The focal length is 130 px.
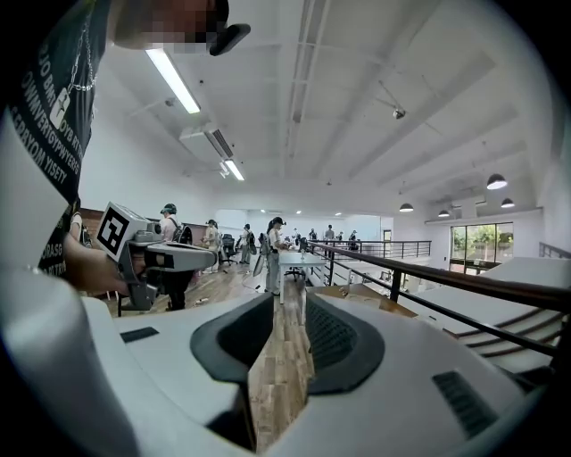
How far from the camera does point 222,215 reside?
215.18 inches

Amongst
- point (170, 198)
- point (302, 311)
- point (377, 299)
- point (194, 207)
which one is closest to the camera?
point (377, 299)

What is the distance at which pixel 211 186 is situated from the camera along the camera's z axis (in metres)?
5.057

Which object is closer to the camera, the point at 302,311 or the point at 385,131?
the point at 302,311

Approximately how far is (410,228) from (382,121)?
5672 millimetres

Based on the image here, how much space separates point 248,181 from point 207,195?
1.764 meters

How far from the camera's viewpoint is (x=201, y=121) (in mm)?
2049

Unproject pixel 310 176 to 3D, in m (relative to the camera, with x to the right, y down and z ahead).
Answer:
(0.968, -2.099, 5.229)

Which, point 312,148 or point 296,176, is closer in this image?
point 312,148

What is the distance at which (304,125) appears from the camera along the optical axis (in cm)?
266.3

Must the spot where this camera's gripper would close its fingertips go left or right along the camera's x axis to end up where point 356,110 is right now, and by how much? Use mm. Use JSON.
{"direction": "right", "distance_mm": 1433}

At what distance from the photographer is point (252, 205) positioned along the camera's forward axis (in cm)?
529.3

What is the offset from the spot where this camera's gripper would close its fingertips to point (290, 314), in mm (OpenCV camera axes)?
(60, 1352, 1848)

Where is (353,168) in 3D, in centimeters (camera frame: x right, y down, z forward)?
(250.9, -224.6, 452.7)

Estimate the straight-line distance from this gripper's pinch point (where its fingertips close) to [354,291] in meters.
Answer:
1.255

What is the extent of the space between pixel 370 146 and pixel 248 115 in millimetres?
3356

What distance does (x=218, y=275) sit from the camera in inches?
141.18

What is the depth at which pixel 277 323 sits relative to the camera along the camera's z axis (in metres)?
1.695

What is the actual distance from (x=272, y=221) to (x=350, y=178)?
4.254 m

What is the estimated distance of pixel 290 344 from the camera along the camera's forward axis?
127.5 centimetres

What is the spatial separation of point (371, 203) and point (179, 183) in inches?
283.16

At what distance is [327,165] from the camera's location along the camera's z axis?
14.284ft

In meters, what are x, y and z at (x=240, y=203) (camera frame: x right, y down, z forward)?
(-1.904, -0.974, 5.274)

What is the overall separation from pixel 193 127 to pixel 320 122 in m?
2.663

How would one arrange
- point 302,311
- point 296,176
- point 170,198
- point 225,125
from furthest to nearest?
point 296,176, point 170,198, point 225,125, point 302,311

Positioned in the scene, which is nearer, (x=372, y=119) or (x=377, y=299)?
(x=377, y=299)

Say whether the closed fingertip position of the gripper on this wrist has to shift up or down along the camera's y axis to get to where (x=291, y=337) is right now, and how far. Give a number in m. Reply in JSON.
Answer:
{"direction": "down", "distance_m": 1.316}
